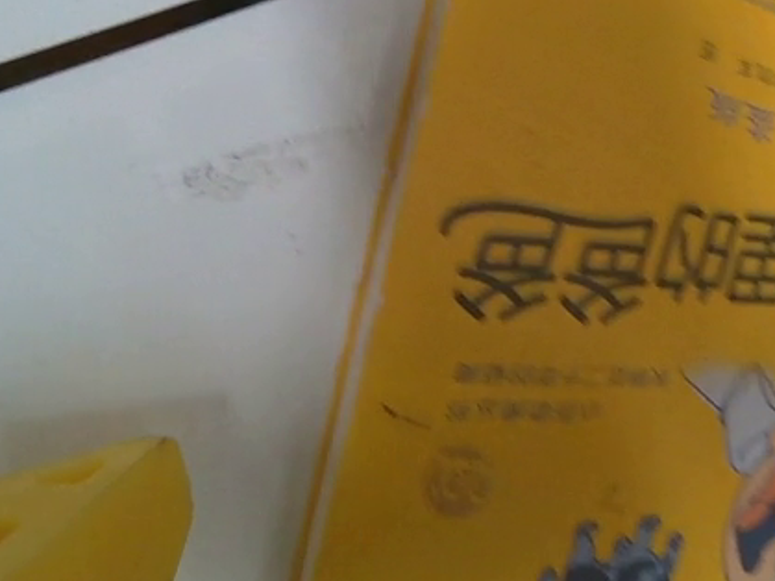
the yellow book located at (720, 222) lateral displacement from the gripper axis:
39 millimeters right
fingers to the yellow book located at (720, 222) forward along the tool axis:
37 millimeters
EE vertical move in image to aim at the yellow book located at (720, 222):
Up
